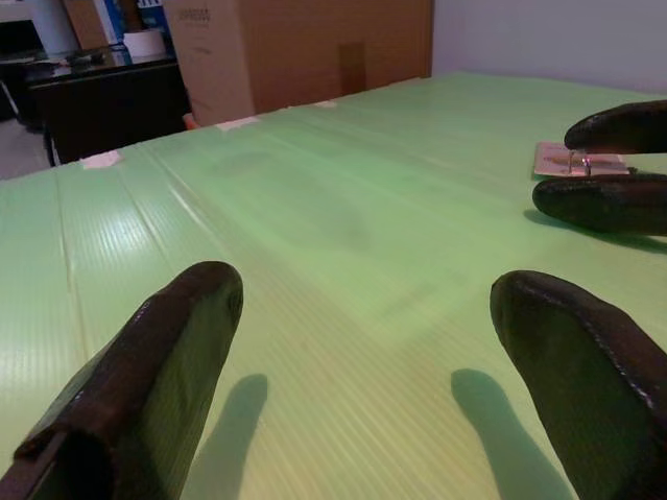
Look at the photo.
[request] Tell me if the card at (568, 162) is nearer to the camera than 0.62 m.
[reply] yes
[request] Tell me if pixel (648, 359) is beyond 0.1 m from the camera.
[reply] no
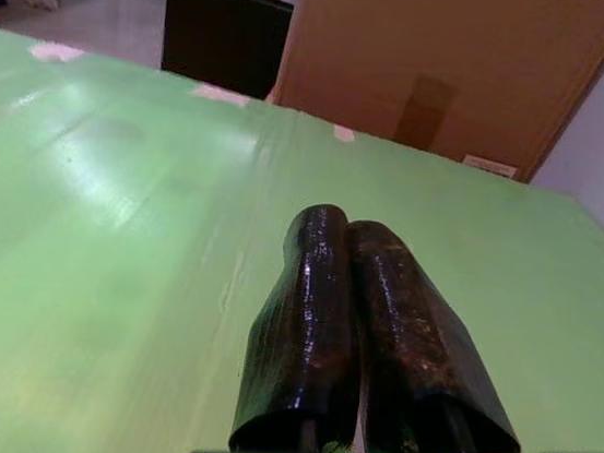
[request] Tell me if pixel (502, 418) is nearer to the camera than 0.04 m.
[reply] no
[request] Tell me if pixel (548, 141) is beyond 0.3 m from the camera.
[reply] yes
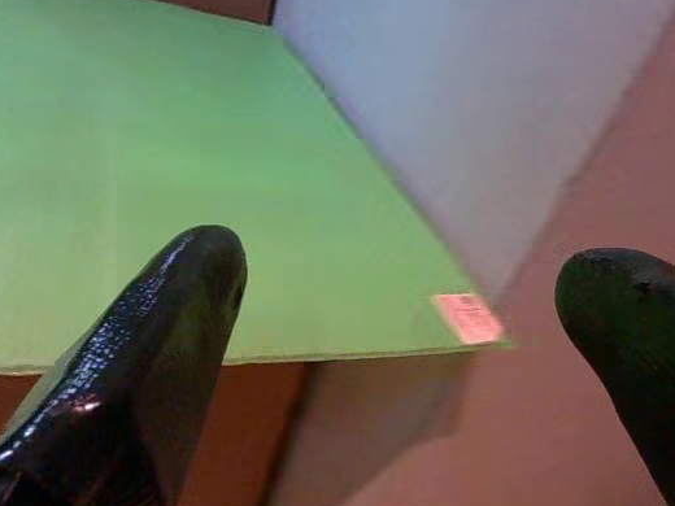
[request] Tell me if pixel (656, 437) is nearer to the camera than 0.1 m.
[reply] yes
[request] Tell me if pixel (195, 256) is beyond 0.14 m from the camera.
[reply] no
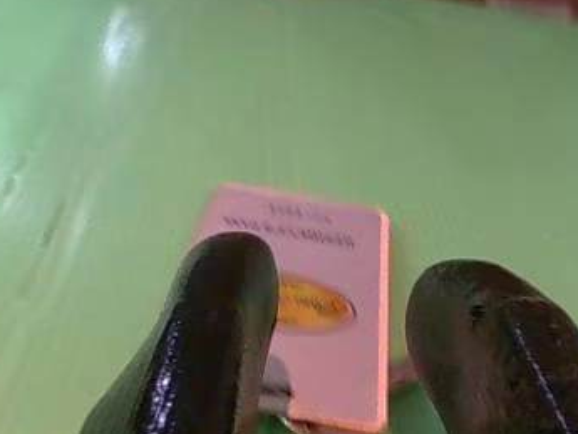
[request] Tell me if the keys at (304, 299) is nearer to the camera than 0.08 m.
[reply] no
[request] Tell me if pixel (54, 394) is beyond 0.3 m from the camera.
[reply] no
